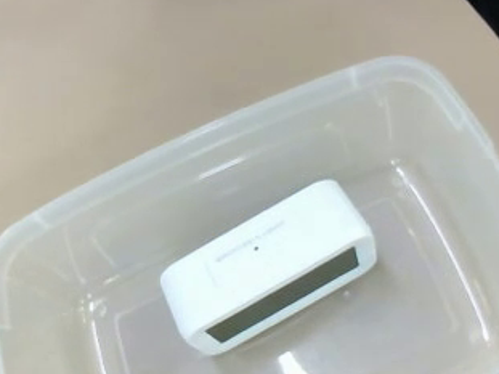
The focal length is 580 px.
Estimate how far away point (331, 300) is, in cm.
41.0
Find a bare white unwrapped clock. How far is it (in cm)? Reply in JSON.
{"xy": [267, 265], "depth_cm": 35.2}
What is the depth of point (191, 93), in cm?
50.1
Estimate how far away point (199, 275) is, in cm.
36.0
